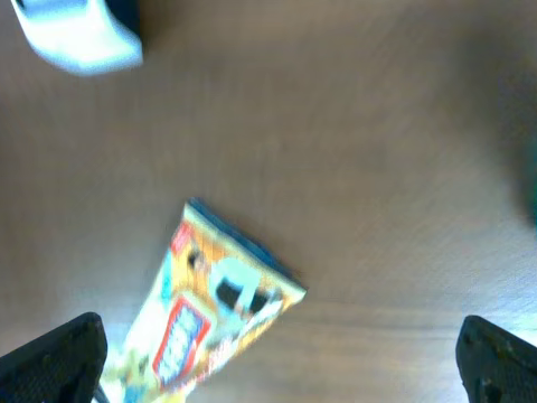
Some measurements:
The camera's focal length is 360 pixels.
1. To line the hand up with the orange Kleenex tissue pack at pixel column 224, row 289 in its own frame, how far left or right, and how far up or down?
4.9 centimeters left and 12.8 centimeters down
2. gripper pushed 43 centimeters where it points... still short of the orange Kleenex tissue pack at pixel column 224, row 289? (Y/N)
N
